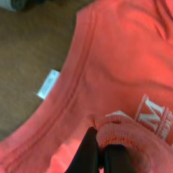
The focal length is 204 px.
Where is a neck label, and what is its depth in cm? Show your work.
Location: (48, 83)
Edges: (40, 97), (56, 70)
Size in the image = sqrt((56 - 40)**2 + (97 - 70)**2) = 31 px
Actual size ~ 3.6 cm
Distance from the camera = focal length * actual size / size in the image = 204 * 3.6 / 31 = 23.7 cm
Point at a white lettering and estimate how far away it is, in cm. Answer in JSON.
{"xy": [157, 121], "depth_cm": 23.0}
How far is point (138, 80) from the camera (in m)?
0.244
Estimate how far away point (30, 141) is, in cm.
20.7
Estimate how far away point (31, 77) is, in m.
0.230
